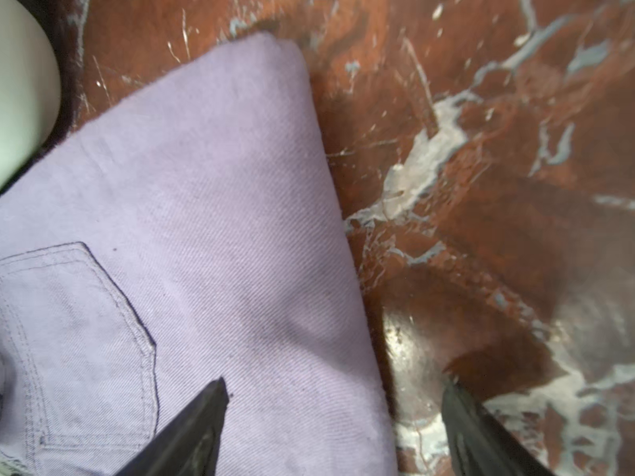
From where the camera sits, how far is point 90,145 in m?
0.111

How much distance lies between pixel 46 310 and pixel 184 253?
13.1 cm

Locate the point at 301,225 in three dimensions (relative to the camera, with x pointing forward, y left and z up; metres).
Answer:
(0.089, 0.005, 0.004)

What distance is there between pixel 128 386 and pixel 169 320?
0.061 metres

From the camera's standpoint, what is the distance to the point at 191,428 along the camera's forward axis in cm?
7.3

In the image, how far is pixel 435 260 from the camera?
0.089 metres

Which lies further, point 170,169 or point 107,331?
point 107,331

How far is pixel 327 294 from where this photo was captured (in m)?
0.093

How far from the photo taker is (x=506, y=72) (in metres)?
0.071

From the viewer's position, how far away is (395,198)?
91 millimetres

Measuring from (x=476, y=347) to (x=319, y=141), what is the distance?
8.3 cm

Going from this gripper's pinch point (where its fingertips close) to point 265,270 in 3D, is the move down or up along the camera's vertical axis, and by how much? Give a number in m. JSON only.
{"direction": "up", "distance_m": 0.040}

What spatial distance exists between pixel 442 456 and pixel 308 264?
3.50 inches

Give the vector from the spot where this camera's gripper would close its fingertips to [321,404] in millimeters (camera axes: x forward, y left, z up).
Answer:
(13, 2, -11)

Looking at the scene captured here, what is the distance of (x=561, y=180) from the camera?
0.070 meters

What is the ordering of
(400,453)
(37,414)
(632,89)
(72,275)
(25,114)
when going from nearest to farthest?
(632,89) < (400,453) < (25,114) < (72,275) < (37,414)

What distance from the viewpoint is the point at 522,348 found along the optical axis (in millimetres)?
82

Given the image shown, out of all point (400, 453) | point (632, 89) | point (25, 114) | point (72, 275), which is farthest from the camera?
point (72, 275)

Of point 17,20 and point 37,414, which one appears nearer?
point 17,20

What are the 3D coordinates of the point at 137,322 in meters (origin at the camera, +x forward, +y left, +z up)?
(0.140, 0.091, -0.040)

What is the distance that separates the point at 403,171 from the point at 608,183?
0.172 feet

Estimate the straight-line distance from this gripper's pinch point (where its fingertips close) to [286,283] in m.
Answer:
0.039

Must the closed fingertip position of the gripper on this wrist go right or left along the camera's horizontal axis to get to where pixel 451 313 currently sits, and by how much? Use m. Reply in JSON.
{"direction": "right", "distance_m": 0.043}

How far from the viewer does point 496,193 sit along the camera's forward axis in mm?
77

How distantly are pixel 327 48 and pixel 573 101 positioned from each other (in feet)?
0.237

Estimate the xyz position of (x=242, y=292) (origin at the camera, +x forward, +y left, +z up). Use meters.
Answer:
(0.110, 0.030, -0.021)

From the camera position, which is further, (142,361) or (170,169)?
(142,361)
